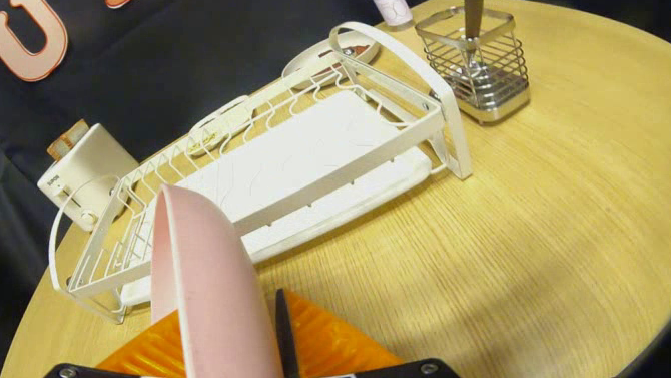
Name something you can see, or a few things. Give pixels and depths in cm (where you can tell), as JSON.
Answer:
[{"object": "basket", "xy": [477, 62]}, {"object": "spoon", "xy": [474, 21]}, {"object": "table", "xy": [547, 238]}, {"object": "pink plate", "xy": [218, 328]}, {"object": "rack", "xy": [286, 172], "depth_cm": 37.3}]

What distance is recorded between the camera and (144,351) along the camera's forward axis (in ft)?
0.28

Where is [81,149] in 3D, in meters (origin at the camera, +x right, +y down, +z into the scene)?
(-0.437, -0.072, 0.444)

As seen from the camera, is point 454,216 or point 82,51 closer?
point 454,216

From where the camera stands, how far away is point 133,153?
2.577ft

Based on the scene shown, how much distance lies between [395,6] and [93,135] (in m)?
0.66

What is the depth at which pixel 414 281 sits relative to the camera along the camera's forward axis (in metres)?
0.22

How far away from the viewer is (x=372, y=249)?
0.26 m

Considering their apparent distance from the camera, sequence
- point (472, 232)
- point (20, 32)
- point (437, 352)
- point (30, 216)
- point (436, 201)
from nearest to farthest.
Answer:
point (437, 352), point (472, 232), point (436, 201), point (20, 32), point (30, 216)

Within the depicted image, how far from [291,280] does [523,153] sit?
0.24 metres

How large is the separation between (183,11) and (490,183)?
0.73 metres

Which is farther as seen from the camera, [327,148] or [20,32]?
[20,32]

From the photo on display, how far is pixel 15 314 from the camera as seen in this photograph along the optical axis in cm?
50.7

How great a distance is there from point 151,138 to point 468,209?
2.661 feet

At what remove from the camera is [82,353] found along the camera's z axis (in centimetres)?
26.5

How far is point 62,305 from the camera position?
358mm

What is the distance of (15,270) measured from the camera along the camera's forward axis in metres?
0.57

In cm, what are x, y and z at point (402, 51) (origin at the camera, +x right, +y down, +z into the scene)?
(6.0, -12.1, 23.8)
